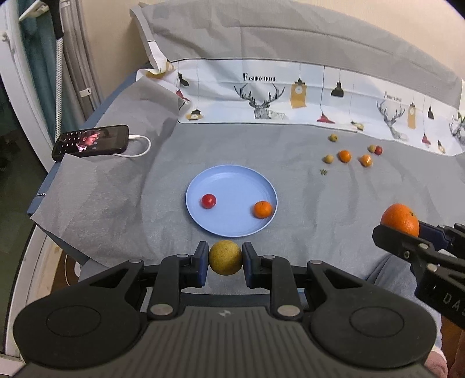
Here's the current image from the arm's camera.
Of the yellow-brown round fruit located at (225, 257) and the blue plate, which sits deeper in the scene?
the blue plate
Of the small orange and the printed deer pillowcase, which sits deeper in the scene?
the printed deer pillowcase
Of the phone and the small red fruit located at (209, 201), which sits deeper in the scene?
the small red fruit
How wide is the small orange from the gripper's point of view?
44 millimeters
